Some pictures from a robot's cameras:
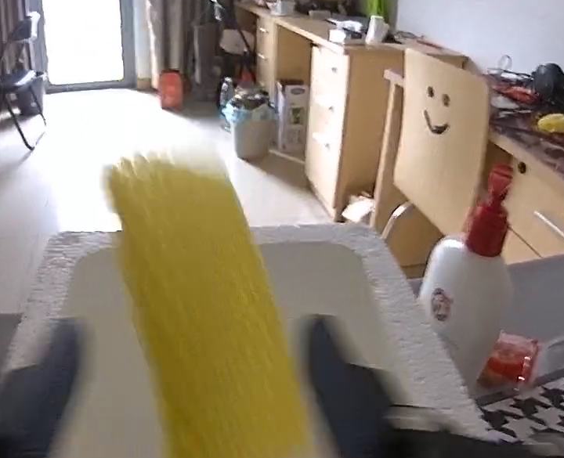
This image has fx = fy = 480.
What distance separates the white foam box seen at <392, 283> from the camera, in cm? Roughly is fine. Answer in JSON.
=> {"result_cm": 23}
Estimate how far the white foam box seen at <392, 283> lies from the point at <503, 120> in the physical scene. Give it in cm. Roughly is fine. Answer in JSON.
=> {"result_cm": 99}
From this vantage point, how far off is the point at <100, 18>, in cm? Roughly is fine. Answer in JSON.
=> {"result_cm": 326}
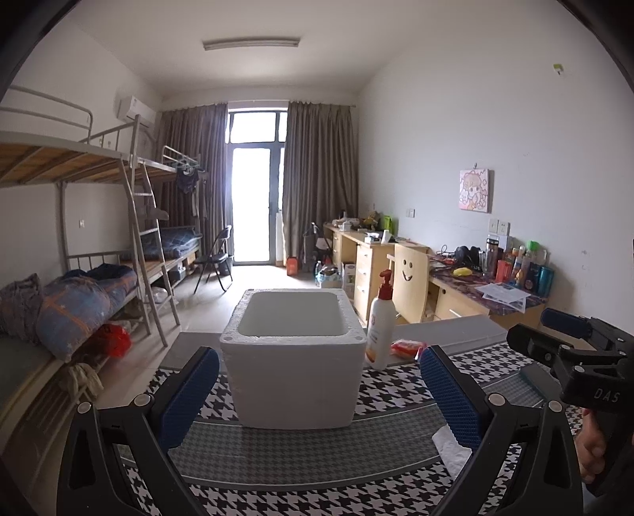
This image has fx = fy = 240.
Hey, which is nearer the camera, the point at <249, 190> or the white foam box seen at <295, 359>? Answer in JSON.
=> {"result": "white foam box seen at <295, 359>"}
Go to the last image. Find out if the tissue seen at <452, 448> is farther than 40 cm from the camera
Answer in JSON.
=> {"result": false}
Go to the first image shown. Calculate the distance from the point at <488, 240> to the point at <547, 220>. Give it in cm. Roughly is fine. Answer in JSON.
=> {"result_cm": 73}
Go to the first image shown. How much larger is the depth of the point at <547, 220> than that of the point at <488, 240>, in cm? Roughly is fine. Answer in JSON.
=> {"result_cm": 60}
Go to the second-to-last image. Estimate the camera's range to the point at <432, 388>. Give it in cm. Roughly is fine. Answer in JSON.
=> {"result_cm": 17}
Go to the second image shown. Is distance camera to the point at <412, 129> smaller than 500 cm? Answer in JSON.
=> {"result": true}
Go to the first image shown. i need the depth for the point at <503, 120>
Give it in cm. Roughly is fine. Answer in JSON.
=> {"result_cm": 105}
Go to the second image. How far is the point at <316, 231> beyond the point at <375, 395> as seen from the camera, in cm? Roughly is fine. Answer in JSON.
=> {"result_cm": 299}
